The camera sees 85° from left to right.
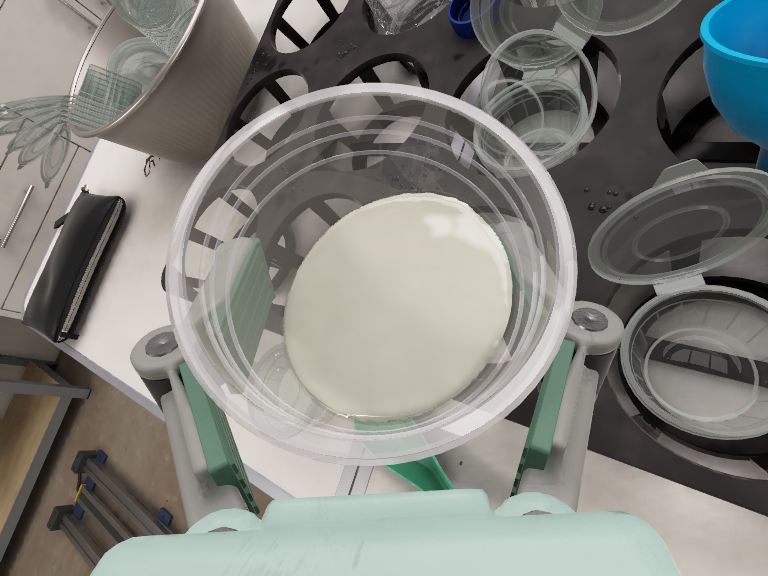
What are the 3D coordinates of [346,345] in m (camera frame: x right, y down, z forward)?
(-0.011, 0.017, 0.127)

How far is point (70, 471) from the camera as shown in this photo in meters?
1.620

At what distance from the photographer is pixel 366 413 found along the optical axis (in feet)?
0.383

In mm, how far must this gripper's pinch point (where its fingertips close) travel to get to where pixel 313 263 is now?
23

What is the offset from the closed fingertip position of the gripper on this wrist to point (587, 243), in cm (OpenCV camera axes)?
(9.2, -1.5, 4.9)

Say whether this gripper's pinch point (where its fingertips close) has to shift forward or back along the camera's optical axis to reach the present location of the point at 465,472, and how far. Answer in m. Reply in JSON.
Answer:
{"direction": "forward", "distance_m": 0.091}

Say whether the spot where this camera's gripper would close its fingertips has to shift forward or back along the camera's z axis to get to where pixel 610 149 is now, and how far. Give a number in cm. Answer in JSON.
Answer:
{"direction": "forward", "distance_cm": 5.6}

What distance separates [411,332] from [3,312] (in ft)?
5.472

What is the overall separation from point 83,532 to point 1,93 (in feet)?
4.605

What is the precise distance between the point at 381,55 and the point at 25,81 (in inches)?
58.36

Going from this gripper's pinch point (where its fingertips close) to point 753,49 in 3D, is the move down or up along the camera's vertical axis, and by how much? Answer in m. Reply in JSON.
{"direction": "up", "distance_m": 0.099}

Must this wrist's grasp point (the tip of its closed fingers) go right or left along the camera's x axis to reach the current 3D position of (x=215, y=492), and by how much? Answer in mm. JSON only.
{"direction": "left", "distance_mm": 28}

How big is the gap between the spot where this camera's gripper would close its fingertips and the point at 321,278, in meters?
0.019

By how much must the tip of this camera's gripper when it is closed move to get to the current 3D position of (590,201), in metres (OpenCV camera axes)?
(0.095, -0.035, 0.054)

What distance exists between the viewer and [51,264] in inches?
19.98

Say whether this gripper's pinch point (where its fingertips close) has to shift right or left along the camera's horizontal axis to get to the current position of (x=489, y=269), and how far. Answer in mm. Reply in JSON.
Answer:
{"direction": "right", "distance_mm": 30}

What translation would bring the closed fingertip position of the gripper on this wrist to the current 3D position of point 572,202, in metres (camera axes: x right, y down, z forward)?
(0.089, -0.035, 0.057)

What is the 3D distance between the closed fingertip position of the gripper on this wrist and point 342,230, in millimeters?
20

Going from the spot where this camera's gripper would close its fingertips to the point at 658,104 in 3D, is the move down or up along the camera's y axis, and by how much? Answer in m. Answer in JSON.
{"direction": "up", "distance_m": 0.080}

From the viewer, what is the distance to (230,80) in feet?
1.286
